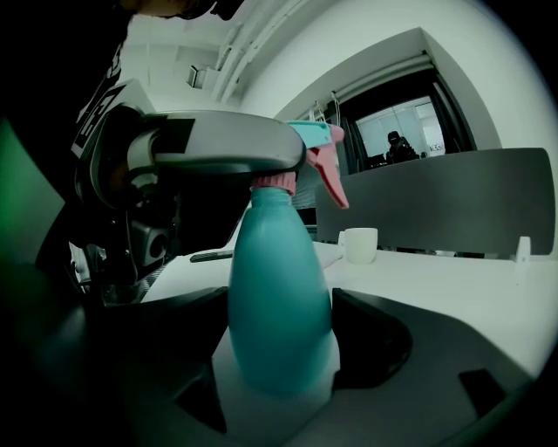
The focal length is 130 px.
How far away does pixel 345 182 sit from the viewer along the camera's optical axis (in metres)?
0.415

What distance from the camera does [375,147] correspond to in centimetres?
90.3

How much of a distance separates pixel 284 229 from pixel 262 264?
0.021 meters

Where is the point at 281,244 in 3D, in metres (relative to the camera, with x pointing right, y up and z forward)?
(0.001, -0.010, 0.065)

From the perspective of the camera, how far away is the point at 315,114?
2.686ft

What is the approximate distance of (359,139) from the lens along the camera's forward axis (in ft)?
2.740

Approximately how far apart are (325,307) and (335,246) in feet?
1.448

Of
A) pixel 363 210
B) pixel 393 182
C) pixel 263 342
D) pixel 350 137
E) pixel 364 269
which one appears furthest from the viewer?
pixel 350 137

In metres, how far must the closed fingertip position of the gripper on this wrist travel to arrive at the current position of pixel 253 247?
0.058

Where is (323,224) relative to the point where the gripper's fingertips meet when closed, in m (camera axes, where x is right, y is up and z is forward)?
(0.190, 0.053, 0.424)

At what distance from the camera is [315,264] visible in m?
0.071

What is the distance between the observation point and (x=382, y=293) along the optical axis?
6.02 inches

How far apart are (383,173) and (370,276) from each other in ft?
0.950

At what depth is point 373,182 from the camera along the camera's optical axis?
334mm

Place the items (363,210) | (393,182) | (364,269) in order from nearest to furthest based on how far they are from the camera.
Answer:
(364,269), (393,182), (363,210)

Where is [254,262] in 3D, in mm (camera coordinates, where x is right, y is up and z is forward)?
(-12, -19, 64)

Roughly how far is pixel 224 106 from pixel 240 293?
8.220 ft

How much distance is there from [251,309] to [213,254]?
0.452 metres

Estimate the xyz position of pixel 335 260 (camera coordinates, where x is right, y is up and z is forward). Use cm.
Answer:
(15.0, -9.5, 32.8)

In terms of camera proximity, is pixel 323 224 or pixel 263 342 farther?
pixel 323 224

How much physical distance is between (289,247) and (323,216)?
49.3cm

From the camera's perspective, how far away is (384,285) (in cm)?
17.1

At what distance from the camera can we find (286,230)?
0.226 feet

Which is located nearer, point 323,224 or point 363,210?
point 363,210

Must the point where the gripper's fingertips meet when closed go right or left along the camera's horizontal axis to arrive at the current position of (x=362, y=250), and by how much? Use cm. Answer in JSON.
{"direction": "right", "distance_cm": 19.5}

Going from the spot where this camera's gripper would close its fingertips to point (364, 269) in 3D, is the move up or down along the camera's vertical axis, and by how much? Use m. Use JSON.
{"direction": "down", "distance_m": 0.042}

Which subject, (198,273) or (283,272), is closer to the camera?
(283,272)
